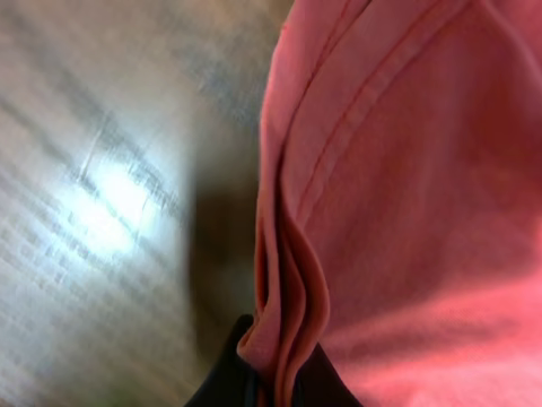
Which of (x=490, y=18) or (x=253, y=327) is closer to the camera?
(x=253, y=327)

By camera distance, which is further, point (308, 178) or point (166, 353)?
point (166, 353)

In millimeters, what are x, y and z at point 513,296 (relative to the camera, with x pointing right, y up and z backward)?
(78, -30, -117)

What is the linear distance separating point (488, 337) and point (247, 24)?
0.121 meters

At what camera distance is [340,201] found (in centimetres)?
10.3

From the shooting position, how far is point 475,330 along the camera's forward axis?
0.115m

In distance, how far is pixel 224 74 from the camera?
0.338ft

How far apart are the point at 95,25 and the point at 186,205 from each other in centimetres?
5.4

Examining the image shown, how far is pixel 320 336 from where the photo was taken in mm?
105

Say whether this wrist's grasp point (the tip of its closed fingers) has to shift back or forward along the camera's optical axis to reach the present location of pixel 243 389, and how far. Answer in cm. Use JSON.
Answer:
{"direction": "back", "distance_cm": 3.6}

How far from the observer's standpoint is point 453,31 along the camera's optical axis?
0.104 metres

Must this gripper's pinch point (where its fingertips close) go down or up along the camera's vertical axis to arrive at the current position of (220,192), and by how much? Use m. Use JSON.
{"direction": "up", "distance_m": 0.037}

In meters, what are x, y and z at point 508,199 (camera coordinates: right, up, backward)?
(0.074, 0.001, -0.113)

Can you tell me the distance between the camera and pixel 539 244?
0.382 feet

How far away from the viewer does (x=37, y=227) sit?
0.108 metres

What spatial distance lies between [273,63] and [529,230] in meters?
0.095

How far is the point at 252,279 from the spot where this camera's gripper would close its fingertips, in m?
0.026

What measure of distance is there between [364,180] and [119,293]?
83 mm

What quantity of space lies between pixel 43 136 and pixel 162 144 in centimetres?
3.3

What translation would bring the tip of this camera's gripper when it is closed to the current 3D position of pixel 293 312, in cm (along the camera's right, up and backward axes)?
(0.6, 0.7, 0.4)

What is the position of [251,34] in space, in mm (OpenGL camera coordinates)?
(-5, 47, -101)

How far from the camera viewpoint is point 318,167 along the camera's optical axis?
0.329 ft

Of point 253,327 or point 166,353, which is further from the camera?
point 166,353

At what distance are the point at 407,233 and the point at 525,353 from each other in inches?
2.45

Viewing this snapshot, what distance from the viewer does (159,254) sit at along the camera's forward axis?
11.4 centimetres
